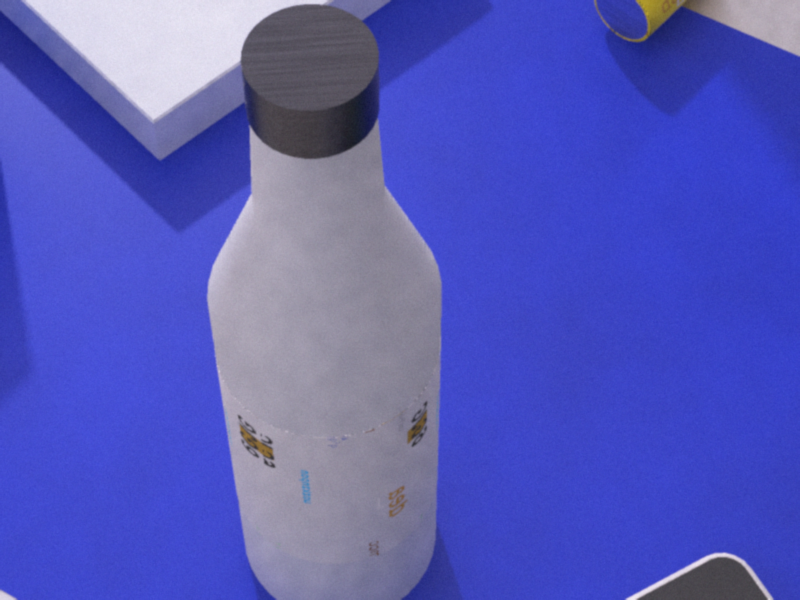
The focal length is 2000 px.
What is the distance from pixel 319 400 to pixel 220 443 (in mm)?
152

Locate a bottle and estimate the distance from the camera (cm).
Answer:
(326, 327), 48.3 cm

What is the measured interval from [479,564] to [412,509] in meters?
0.059

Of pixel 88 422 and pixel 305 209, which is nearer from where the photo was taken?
pixel 305 209

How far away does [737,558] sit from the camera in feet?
2.014

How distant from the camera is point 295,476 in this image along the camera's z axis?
535mm

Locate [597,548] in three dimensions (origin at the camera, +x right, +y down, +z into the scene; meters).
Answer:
(0.062, 0.078, 0.624)

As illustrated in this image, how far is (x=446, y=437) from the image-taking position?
64.6cm

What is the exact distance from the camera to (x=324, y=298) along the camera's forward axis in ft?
1.567

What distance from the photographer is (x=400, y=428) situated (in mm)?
525

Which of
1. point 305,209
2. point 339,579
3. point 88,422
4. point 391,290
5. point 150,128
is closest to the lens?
point 305,209

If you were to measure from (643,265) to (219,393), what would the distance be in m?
0.151

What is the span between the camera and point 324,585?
23.25 inches

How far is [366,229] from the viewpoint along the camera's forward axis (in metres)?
0.470

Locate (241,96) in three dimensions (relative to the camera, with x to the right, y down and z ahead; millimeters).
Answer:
(-57, -73, 716)

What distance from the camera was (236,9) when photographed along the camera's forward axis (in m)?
0.715

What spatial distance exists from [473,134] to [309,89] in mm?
288

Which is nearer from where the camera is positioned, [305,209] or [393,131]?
[305,209]
